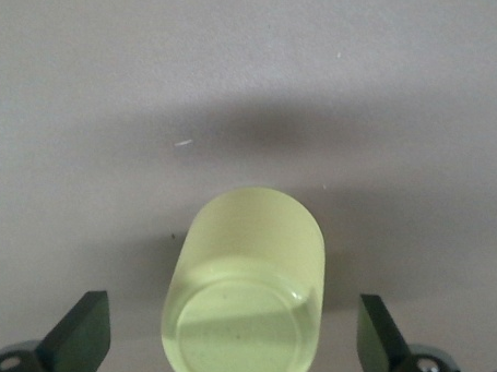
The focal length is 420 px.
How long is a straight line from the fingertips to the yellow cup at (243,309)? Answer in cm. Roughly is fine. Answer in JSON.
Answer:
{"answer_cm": 2}
